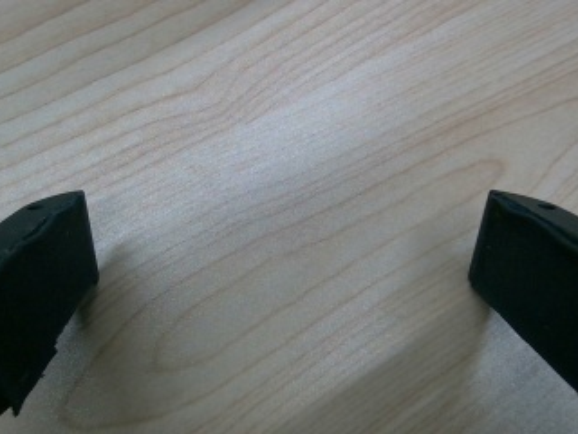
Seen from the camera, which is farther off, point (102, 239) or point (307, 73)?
point (307, 73)
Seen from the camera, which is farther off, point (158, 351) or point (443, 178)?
point (443, 178)
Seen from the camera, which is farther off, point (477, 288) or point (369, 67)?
point (369, 67)
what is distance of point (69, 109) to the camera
roughly 110 millimetres
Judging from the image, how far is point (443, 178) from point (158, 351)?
roughly 87 millimetres
